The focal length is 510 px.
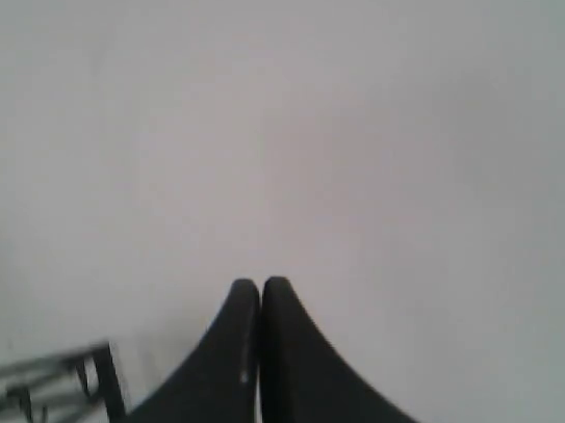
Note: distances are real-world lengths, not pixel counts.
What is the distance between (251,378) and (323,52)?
0.300m

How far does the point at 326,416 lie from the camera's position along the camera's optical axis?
0.068 m

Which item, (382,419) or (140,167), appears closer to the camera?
(382,419)

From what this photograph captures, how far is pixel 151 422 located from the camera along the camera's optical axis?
6.5cm

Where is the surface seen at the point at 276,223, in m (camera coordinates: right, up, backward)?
(-0.004, -0.008, -0.328)

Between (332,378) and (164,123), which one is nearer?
(332,378)

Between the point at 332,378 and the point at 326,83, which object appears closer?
the point at 332,378

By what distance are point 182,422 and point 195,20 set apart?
1.056 feet

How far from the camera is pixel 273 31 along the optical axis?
0.345 metres

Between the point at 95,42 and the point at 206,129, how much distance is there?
0.316 feet

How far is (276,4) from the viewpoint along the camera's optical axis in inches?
13.70

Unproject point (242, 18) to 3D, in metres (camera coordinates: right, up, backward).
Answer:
(-0.027, 0.133, -0.345)

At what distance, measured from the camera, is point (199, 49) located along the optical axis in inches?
13.36

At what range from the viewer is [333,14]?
35.0 centimetres

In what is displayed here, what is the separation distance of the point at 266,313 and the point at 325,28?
289 mm

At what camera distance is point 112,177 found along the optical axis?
325mm

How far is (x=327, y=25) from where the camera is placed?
348 mm

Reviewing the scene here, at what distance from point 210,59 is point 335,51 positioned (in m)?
0.085

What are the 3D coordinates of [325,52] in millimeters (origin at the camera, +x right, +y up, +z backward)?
(29, 109, -346)

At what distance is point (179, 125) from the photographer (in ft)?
1.089

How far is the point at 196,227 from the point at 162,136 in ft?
0.208
